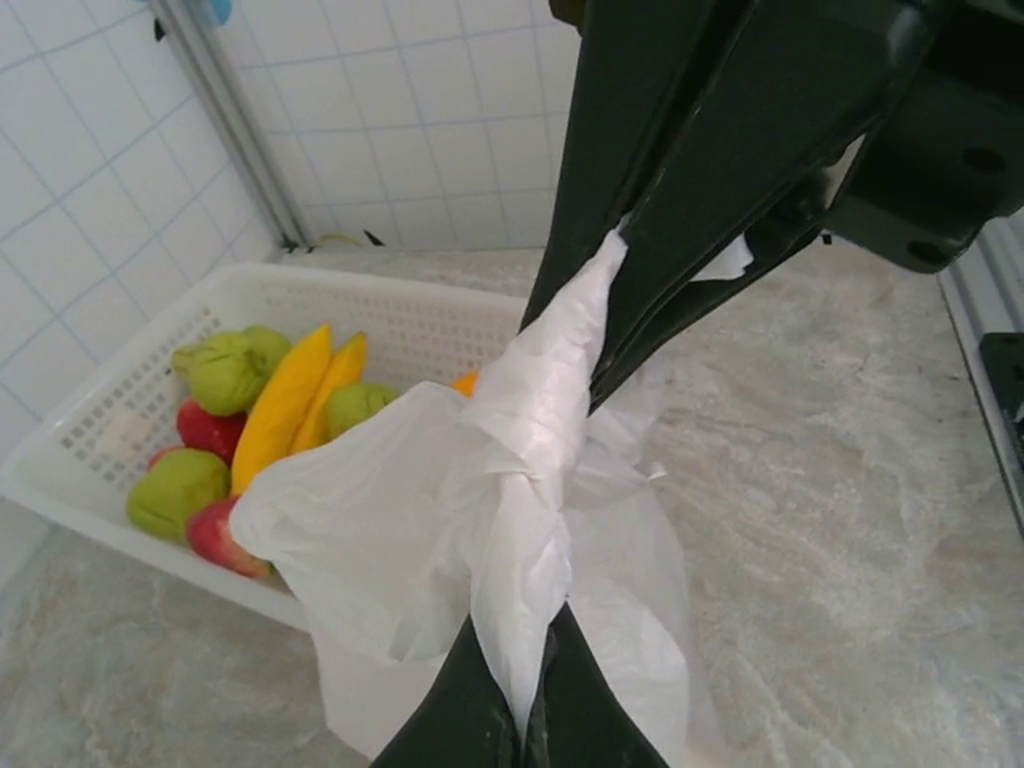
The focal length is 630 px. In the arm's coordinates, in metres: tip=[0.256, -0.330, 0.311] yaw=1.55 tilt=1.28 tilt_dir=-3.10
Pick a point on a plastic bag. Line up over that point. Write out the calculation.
Plastic bag: at (500, 504)
Spot straight below the gripper: (518, 603)
Gap right in the image: about 0.001 m
Gap up in the image: about 0.006 m
Image right, in the arm's axes = (cos(yaw), sin(yaw)) = (cos(1.55), sin(1.55)) = (0.021, 1.000)
Image up, in the arm's axes = (-sin(yaw), cos(yaw)) = (-1.000, 0.021)
Move = gap right * image right + gap up * image up = 0.001 * (0.021, 1.000) + 0.006 * (-1.000, 0.021) = (-0.006, 0.001) m
Goal = tip + move = (0.256, -0.330) + (-0.006, 0.001) = (0.250, -0.329) m
Distance to move = sqrt((-0.006)^2 + 0.001^2) = 0.006 m
Lined up before the move (within 0.02 m)? 0.006 < 0.02, so yes
